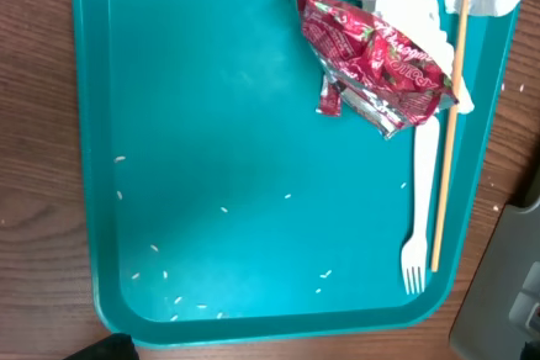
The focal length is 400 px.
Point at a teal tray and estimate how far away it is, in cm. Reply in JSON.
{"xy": [200, 73], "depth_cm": 26.6}
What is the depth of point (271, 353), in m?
0.364
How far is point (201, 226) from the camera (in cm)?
30.0
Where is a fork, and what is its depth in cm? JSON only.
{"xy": [422, 168], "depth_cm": 33.5}
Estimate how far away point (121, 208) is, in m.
0.278
